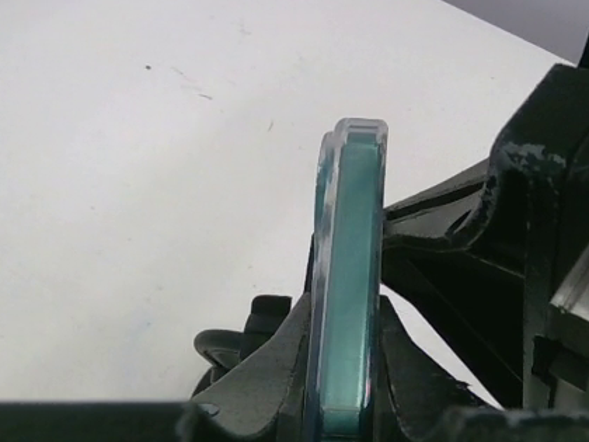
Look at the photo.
Q: Give me the depth of the spot at (25, 126).
A: Around 46.0 cm.
Q: Which of the spot at (414, 73) and the spot at (192, 213) is at the front, depth-wise?
A: The nearer one is the spot at (192, 213).
Q: Am I right that the spot at (145, 293) is closer to the camera than the spot at (222, 63), or not?
A: yes
Q: How far is the spot at (191, 111) from where the picture was taken?
A: That's 47.4 cm.
Q: how far between the spot at (191, 111) and the spot at (192, 213)
A: roughly 10.3 cm
